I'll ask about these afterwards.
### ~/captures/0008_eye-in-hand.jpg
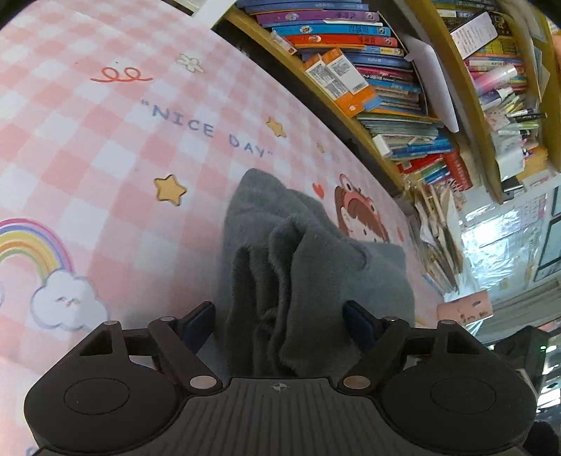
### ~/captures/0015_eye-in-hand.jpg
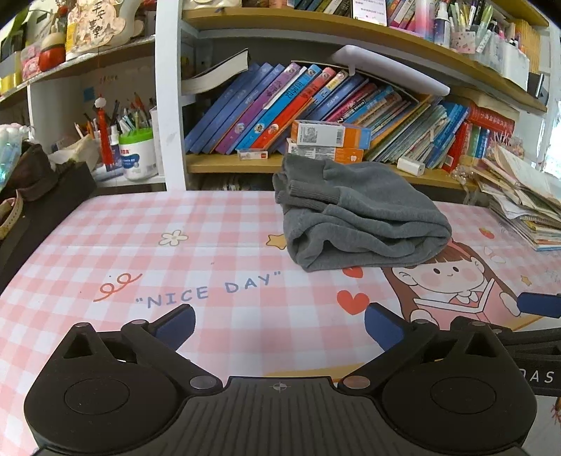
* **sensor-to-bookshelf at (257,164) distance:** 18.4 inches
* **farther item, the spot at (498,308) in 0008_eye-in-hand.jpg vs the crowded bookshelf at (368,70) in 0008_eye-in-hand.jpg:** The spot at (498,308) in 0008_eye-in-hand.jpg
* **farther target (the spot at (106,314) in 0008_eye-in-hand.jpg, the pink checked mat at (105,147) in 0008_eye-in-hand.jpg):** The pink checked mat at (105,147) in 0008_eye-in-hand.jpg
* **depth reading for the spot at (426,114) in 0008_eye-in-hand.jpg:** 20.0 inches
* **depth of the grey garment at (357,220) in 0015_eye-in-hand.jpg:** 10.5 inches
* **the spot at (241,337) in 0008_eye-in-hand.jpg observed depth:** 5.3 inches
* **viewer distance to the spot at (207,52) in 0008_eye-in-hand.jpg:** 11.1 inches
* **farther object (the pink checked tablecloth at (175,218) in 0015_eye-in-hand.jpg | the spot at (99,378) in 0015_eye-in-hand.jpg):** The pink checked tablecloth at (175,218) in 0015_eye-in-hand.jpg
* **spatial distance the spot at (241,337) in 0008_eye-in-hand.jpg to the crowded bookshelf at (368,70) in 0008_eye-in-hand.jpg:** 22.0 inches
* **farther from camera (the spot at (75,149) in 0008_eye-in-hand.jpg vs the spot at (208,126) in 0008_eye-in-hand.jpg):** The spot at (208,126) in 0008_eye-in-hand.jpg
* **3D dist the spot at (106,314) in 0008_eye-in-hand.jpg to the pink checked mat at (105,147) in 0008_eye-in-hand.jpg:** 4.4 inches
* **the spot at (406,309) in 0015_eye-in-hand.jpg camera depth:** 9.7 inches
